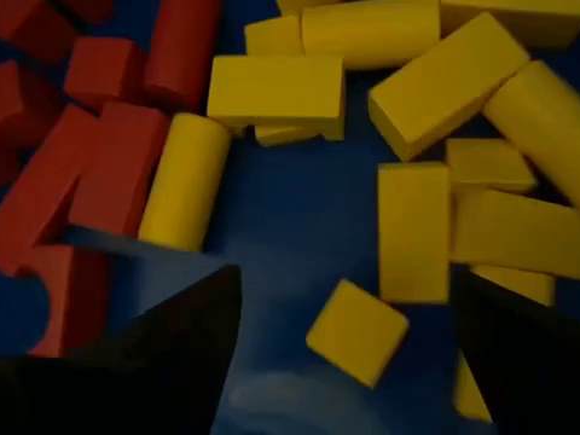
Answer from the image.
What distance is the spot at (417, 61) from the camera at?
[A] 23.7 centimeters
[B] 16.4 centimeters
[B]
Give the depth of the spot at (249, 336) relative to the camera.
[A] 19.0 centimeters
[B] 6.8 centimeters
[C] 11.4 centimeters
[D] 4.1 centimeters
[A]
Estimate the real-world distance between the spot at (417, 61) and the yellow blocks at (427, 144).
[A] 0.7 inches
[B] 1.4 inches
[B]
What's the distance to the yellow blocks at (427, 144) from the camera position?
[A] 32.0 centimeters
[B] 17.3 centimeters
[B]
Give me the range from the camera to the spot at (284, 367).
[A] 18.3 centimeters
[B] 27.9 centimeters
[A]
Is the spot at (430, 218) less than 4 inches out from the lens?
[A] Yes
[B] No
[B]
